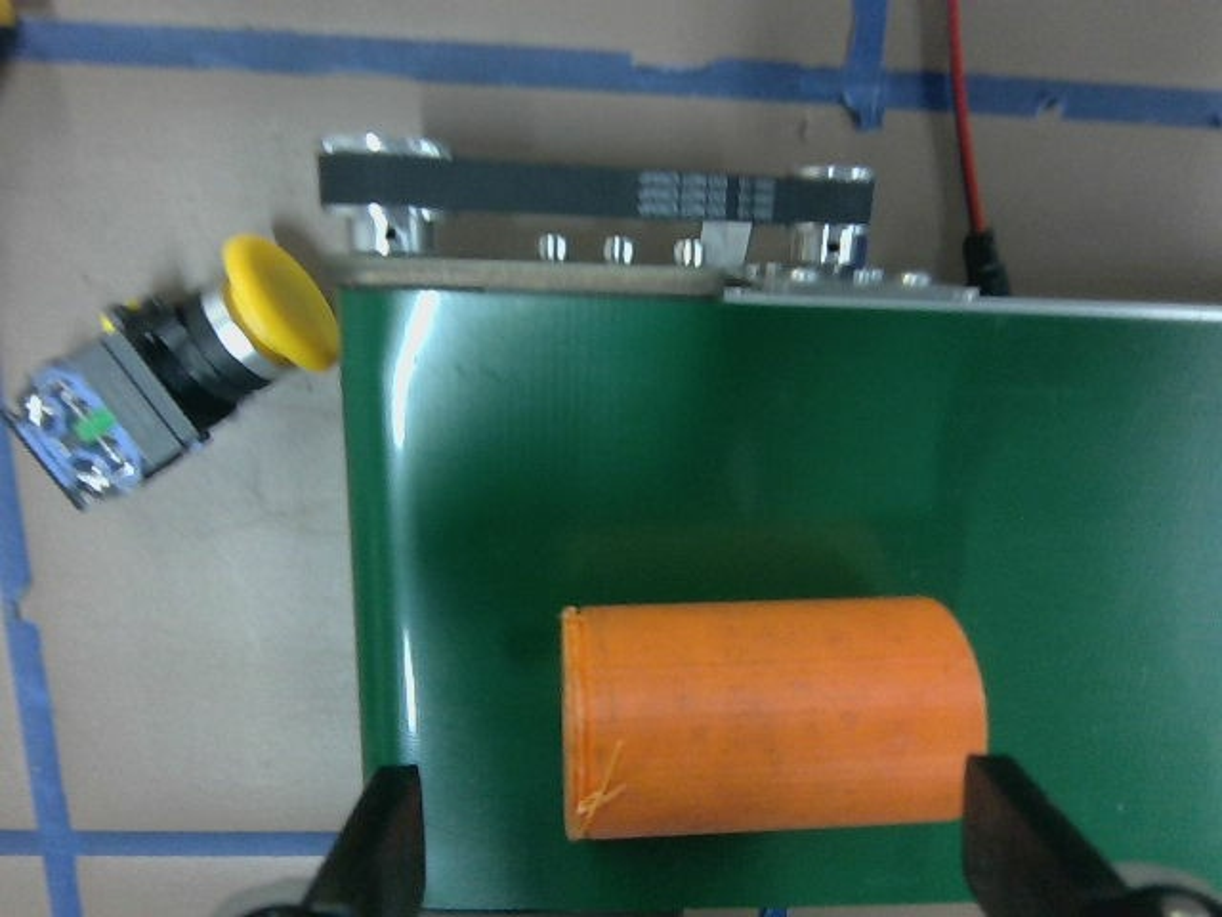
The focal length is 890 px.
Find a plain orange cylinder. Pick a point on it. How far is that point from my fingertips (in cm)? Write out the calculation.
Where the fingertips would meet: pixel (684, 779), depth ≈ 16.0 cm
Plain orange cylinder: pixel (718, 717), depth ≈ 16.5 cm
Ahead = object depth − fingertip depth = 16.5 − 16.0 = 0.5 cm
Right of the fingertips ≈ 0.7 cm
Down from the fingertips ≈ -1.0 cm
Total distance = √(ahead² + right² + down²) = √(0.5² + 0.7² + (-1.0)²) = 1.3 cm
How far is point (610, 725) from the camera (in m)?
0.163
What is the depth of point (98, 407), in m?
0.223
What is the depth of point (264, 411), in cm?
25.4
